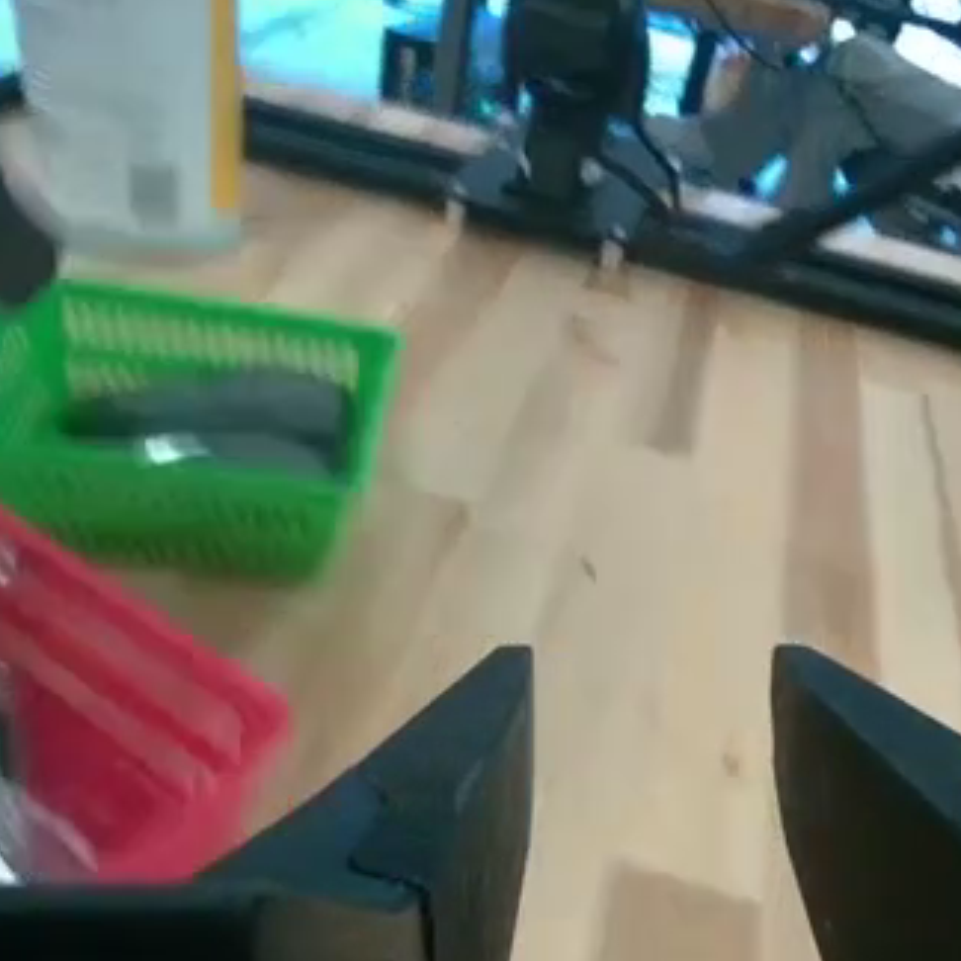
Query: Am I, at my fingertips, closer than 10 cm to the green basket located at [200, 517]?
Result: no
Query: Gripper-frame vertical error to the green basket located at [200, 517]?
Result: down by 5.7 cm
